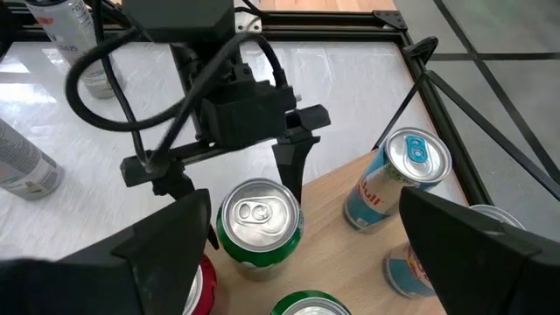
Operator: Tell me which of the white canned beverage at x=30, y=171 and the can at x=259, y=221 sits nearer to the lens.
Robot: It's the can.
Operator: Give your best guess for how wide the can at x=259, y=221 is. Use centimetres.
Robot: Approximately 6.2 centimetres.
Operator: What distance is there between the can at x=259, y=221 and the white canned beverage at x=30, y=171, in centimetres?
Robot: My estimate is 30.1 centimetres.
